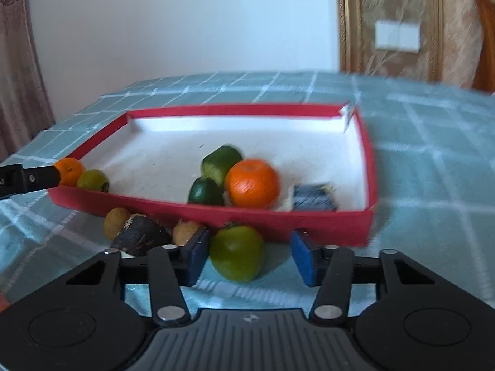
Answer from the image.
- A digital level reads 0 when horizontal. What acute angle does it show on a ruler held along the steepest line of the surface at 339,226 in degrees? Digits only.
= 89
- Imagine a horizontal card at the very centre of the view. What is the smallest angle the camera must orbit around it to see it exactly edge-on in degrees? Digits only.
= 35
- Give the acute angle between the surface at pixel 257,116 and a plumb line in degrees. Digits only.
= 24
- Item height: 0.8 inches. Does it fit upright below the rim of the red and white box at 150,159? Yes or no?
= Yes.
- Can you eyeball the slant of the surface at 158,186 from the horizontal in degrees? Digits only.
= 1
